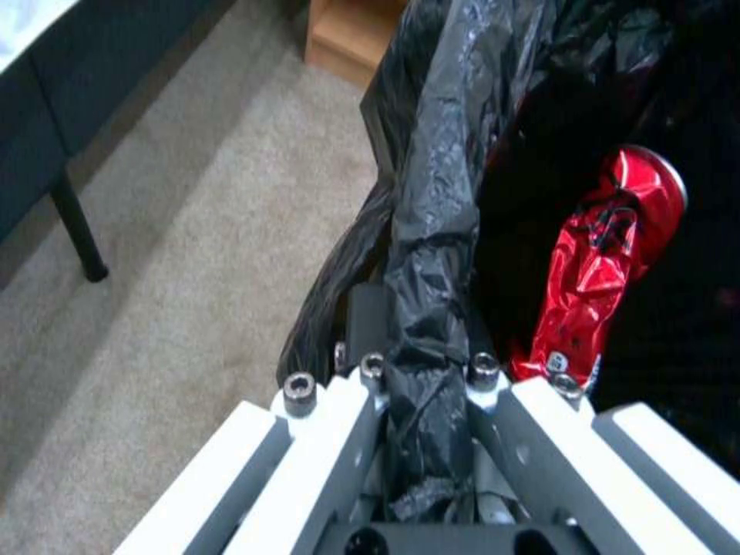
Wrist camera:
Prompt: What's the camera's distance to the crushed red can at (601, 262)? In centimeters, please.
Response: 19.8 centimeters.

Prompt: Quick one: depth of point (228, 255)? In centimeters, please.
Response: 65.5 centimeters.

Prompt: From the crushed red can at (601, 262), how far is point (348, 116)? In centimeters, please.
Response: 78.5 centimeters.

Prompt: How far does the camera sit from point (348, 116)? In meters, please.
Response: 0.911 meters.

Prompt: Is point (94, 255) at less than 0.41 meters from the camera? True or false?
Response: False.

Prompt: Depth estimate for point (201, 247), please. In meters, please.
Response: 0.648 meters.

